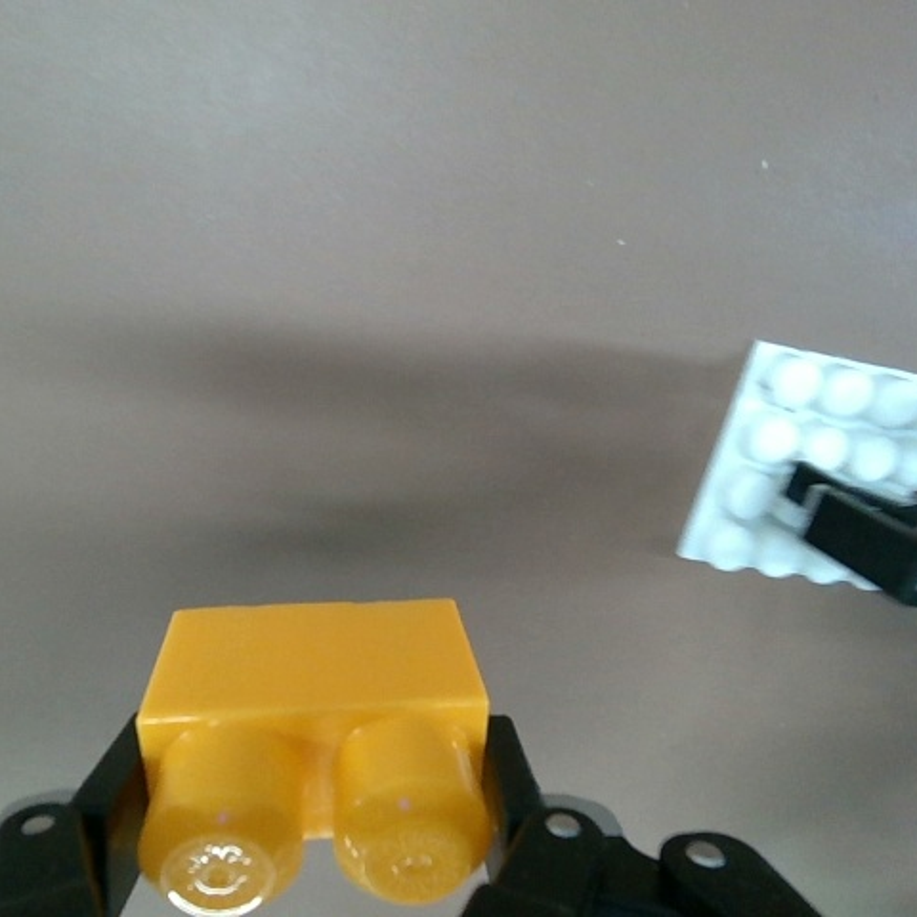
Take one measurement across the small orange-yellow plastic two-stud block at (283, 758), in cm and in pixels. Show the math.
Physical size ~ 6.1 cm
Edges: (147, 763), (483, 753)
Size in pixels = sqrt((483 - 147)**2 + (763 - 753)**2) = 336 px
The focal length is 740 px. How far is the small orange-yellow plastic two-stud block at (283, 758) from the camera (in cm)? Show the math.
Distance = focal length * physical size / size in pixels = 740 * 6.1 / 336 = 13.4 cm
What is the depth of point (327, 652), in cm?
14.6
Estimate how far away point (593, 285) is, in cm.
36.8
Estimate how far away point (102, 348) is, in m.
0.349
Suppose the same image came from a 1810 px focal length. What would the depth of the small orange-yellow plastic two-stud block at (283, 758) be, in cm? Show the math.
Distance = focal length * physical size / size in pixels = 1810 * 6.1 / 336 = 32.9 cm
